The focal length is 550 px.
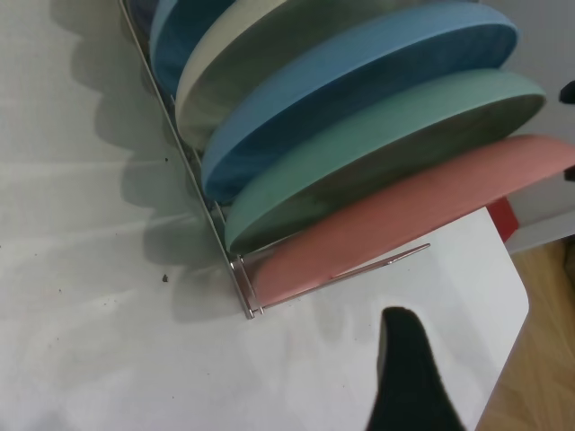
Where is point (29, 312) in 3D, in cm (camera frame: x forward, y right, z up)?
(24.0, -11.4, -3.9)

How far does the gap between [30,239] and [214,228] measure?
0.102 metres

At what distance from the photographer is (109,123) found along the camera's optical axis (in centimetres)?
29.8

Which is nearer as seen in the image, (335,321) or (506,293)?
(335,321)

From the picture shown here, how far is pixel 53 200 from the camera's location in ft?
0.863

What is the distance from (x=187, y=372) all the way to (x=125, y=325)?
0.139 feet

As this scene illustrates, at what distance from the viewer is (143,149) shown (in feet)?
1.014

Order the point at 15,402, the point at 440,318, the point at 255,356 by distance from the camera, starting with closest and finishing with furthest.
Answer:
the point at 15,402
the point at 255,356
the point at 440,318

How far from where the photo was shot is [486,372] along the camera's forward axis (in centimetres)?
52.2

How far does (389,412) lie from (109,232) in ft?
0.731

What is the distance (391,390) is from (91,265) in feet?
0.685

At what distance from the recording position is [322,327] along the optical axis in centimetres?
37.4

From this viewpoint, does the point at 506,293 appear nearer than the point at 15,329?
No

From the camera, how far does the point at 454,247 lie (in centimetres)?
55.0

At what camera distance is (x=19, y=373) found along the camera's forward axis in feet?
0.755

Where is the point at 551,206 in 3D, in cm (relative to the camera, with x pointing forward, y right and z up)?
(174.9, 81.1, 4.8)

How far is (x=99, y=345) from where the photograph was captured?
0.258 metres

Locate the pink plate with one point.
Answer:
[404,225]
